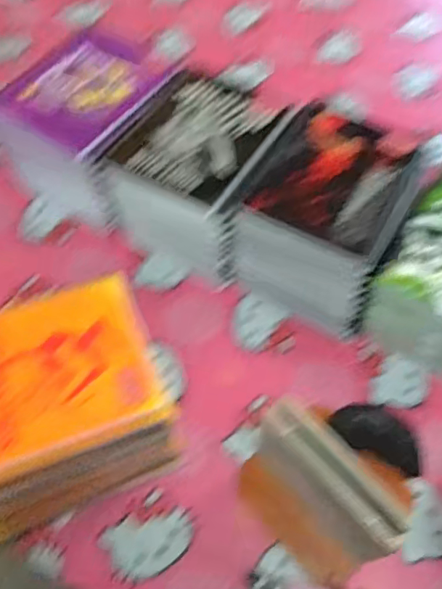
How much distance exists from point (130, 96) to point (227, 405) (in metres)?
0.388

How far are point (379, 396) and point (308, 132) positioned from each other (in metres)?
0.313

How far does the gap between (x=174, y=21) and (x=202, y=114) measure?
0.399 metres

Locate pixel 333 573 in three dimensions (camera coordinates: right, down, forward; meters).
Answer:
(0.106, 0.264, 0.442)

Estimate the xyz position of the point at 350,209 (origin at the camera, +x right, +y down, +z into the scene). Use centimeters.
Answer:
(13.7, -8.4, 54.8)

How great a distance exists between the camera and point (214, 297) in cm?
63.5

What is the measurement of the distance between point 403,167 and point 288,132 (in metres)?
0.137

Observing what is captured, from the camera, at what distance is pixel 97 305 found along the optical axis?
0.492 meters

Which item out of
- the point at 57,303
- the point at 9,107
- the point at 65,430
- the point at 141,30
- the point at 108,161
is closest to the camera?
the point at 65,430

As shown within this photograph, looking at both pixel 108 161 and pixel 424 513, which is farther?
pixel 108 161

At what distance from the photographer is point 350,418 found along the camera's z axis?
51.6cm

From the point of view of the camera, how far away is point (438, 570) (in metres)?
0.439

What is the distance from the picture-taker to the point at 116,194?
0.626 metres

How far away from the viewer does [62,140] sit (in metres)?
0.670

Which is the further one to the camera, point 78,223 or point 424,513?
point 78,223

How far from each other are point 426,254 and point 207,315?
10.04 inches

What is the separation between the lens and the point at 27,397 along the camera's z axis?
1.449 ft

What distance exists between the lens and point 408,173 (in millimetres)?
573

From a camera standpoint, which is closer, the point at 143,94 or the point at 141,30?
the point at 143,94

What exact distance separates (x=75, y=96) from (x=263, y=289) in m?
0.324

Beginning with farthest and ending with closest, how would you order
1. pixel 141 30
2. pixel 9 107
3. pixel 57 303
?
pixel 141 30 → pixel 9 107 → pixel 57 303

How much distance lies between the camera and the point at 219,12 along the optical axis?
0.969 metres

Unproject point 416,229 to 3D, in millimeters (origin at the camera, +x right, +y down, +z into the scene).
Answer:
(202, -63, 531)
